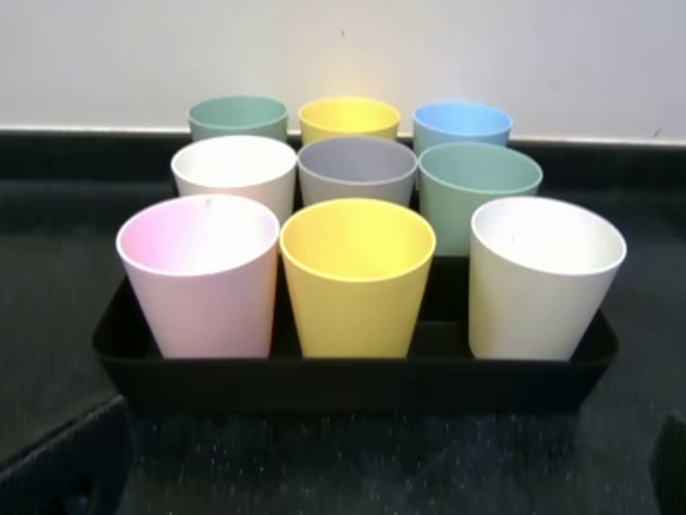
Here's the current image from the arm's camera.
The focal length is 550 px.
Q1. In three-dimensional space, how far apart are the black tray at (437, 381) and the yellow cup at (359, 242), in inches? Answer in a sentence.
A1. Measured point to point, the black tray at (437, 381) and the yellow cup at (359, 242) are 3.3 inches apart.

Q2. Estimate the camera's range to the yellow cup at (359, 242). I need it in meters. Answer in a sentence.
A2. The depth of the yellow cup at (359, 242) is 0.297 meters.

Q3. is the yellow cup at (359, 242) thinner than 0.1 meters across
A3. yes

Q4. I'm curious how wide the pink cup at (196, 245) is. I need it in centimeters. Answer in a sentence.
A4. From the image, the width of the pink cup at (196, 245) is estimated at 6.4 centimeters.

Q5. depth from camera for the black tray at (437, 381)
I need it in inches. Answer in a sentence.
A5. The black tray at (437, 381) has a depth from the camera of 10.4 inches.

